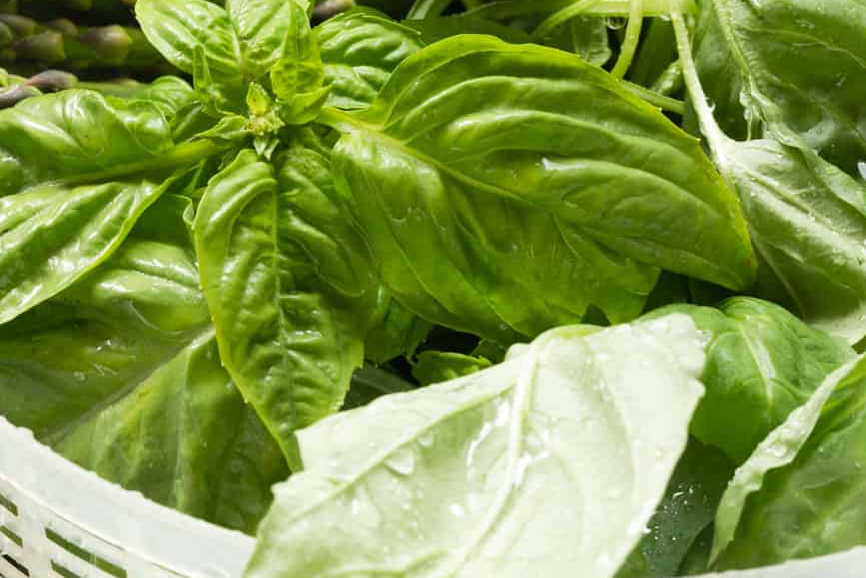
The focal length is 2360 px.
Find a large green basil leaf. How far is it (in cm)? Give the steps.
Pixel: (491, 474)
Edge pixels: (245, 577), (698, 393)
Size in pixels = √((698 − 245)² + (577 − 393)²) = 489 px
Physical size ≈ 9.3 cm
Distance from the camera = focal length × physical size ÷ size in pixels = 2360 × 9.3 ÷ 489 = 44.9 cm
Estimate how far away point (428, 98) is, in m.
0.504
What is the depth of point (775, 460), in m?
0.467
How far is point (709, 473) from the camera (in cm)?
49.0
